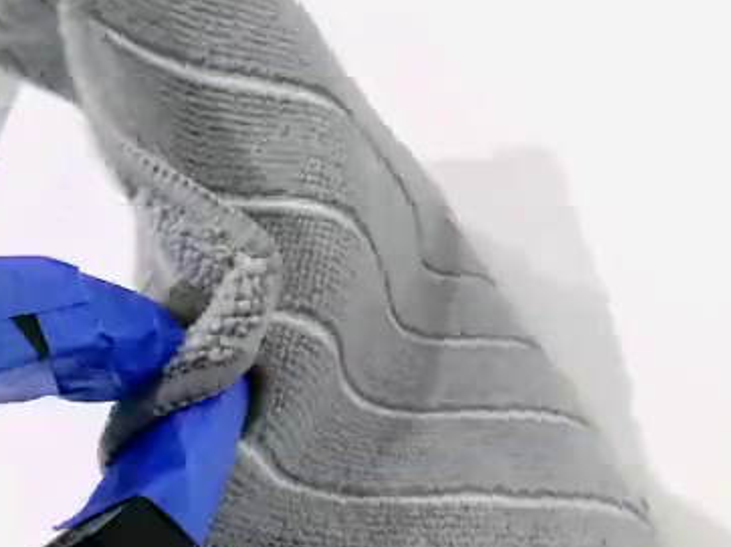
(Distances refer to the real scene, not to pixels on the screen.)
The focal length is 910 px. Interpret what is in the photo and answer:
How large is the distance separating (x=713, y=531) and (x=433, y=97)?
157mm

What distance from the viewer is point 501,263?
25.8 centimetres

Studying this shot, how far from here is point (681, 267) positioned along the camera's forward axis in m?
0.219

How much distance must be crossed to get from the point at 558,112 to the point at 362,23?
10.6 cm

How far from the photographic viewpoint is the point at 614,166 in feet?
0.785

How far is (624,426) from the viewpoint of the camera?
0.720 ft

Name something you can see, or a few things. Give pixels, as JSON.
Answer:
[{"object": "towel", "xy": [340, 291]}]

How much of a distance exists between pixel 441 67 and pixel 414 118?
0.018 metres

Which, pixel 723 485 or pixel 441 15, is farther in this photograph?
pixel 441 15

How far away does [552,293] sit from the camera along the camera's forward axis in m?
0.244

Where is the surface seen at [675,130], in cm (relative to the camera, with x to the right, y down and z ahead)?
(7.5, -3.5, 22.9)

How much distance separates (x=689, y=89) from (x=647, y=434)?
0.276 ft

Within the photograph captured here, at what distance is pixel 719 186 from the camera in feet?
0.711

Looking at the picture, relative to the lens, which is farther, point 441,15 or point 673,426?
point 441,15

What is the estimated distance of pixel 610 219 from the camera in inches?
9.30

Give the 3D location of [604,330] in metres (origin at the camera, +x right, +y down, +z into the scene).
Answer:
(0.059, 0.014, 0.230)

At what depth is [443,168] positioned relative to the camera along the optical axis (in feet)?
0.939
